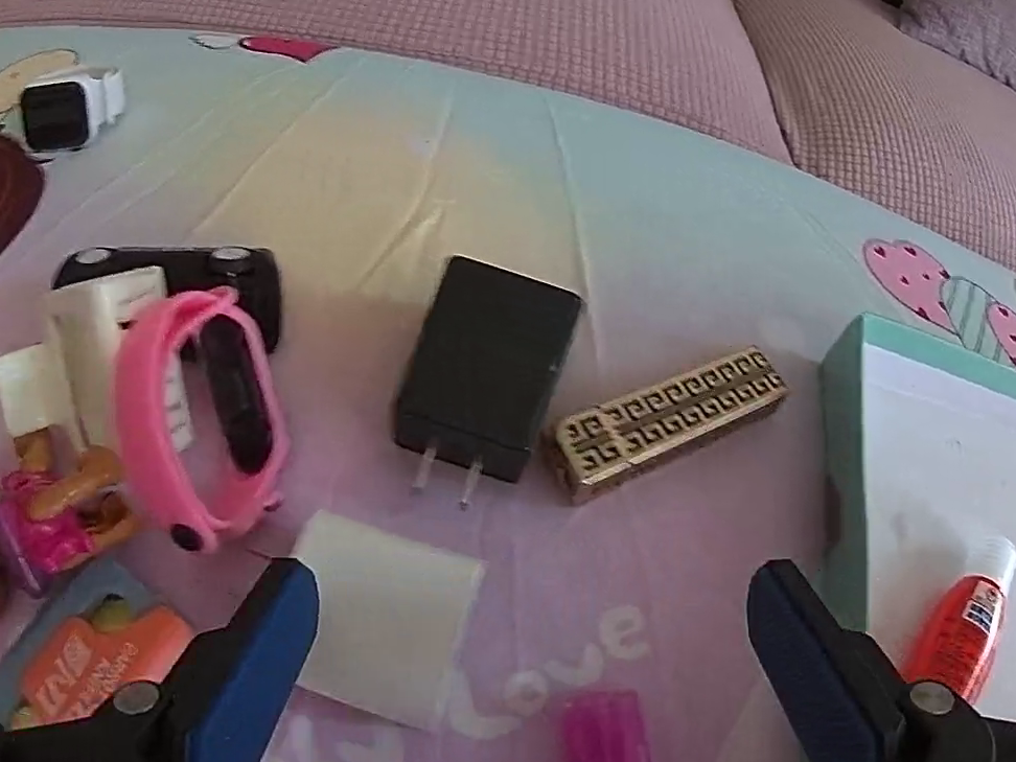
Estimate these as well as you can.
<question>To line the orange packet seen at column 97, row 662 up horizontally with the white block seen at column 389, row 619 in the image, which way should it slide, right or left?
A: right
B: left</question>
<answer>A</answer>
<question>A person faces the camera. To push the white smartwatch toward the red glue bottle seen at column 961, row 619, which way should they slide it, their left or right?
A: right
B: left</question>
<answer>B</answer>
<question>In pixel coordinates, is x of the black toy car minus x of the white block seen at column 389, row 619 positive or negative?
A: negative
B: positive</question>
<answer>A</answer>
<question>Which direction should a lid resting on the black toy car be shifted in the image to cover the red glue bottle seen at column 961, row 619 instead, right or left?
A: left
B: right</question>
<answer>B</answer>
